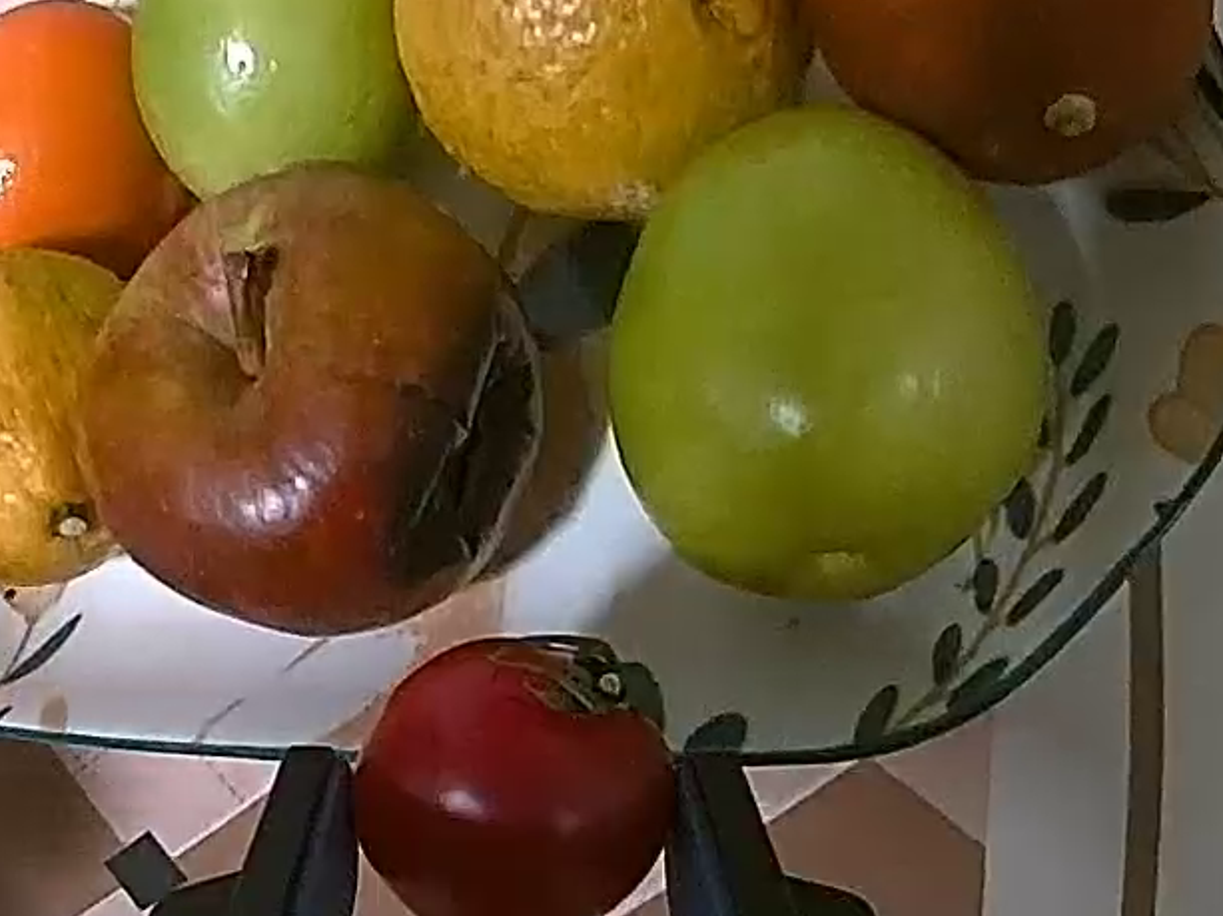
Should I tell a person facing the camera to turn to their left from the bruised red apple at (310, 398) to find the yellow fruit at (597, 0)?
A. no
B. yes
B.
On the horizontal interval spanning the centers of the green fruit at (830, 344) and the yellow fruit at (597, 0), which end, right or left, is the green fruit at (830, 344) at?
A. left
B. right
B.
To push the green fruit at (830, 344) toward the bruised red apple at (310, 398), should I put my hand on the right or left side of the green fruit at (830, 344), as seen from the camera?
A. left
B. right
B.
